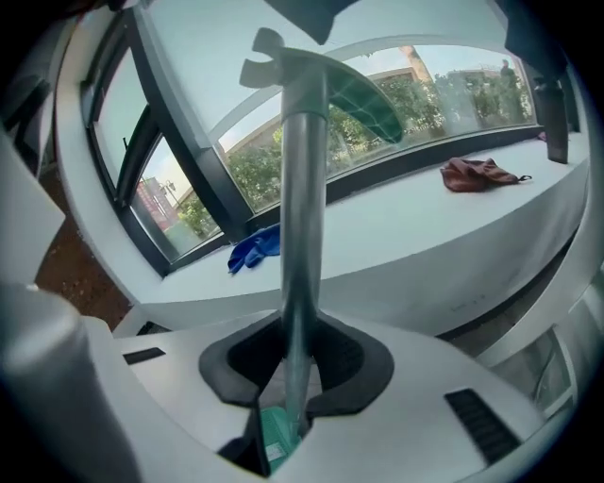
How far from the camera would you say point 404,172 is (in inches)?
13.05

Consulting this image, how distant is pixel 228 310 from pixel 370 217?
333 millimetres

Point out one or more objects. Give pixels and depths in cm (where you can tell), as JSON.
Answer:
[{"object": "metal pole", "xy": [300, 226], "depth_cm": 6.3}, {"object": "green pan", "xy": [276, 438]}]

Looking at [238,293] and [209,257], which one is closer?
[238,293]

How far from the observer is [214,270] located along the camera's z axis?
387 millimetres

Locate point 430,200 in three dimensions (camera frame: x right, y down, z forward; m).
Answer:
(0.230, -0.068, 0.193)

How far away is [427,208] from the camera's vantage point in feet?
0.598

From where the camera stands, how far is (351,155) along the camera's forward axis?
1.314 ft

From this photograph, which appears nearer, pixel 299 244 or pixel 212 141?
pixel 299 244

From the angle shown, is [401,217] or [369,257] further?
[401,217]

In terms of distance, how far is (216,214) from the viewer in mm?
437

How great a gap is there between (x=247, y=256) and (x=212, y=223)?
1.503 feet

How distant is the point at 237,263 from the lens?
32.3 centimetres

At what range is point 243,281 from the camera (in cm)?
25.7

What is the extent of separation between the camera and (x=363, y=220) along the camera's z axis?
24.7 centimetres

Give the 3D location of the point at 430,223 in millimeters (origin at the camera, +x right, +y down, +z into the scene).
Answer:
(184, -22, 158)

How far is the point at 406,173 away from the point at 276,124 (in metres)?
0.419

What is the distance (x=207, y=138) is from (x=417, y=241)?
0.667 m
